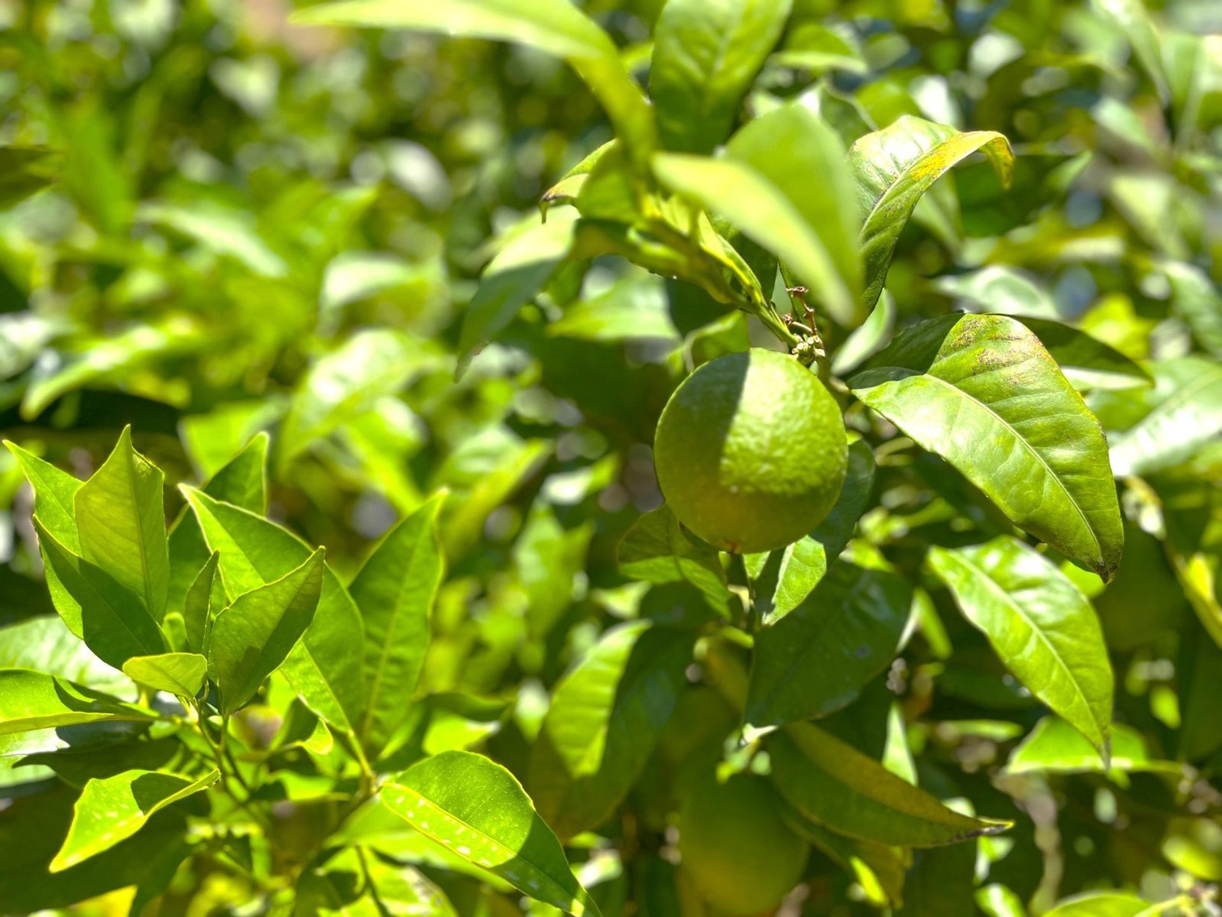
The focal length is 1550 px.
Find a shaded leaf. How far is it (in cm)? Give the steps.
Location: (396, 616)
Edge pixels: (374, 753), (428, 502)
Apparent size = √((428 - 374)² + (753 - 502)²) = 257 px
Physical size ≈ 8.7 cm
Distance from the camera = focal length × physical size / apparent size = 1550 × 8.7 / 257 = 52.5 cm
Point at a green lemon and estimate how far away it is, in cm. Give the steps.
Location: (751, 450)
Edge pixels: (739, 550), (762, 350)
Apparent size = √((762 - 739)² + (550 - 350)²) = 201 px
Physical size ≈ 5.3 cm
Distance from the camera = focal length × physical size / apparent size = 1550 × 5.3 / 201 = 40.9 cm
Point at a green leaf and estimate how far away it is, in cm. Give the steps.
Location: (1005, 427)
Edge pixels: (902, 334), (1122, 539)
Apparent size = √((1122 - 902)² + (539 - 334)²) = 301 px
Physical size ≈ 8.5 cm
Distance from the camera = focal length × physical size / apparent size = 1550 × 8.5 / 301 = 43.8 cm
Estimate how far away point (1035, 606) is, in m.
0.508
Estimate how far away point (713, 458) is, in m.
0.405
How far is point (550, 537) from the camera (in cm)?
66.5
